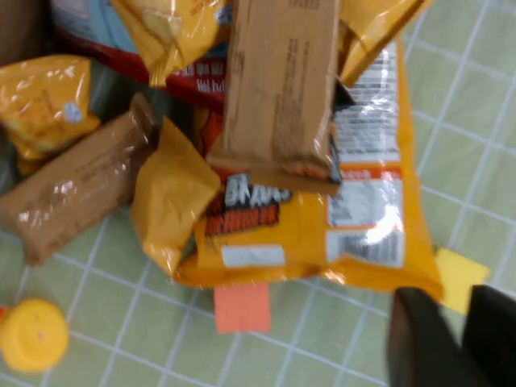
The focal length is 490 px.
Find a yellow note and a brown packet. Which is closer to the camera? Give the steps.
Yellow note: at (462, 278), depth ≈ 36.2 cm
Brown packet: at (278, 89), depth ≈ 23.5 cm
Compare the depths: 23.5 < 36.2
Answer: brown packet
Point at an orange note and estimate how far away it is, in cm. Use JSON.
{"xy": [240, 309], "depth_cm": 32.6}
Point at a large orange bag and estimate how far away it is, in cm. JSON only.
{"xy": [322, 233], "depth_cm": 30.1}
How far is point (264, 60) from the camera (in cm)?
23.6
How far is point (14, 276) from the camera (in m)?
0.350
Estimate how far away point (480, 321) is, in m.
0.105
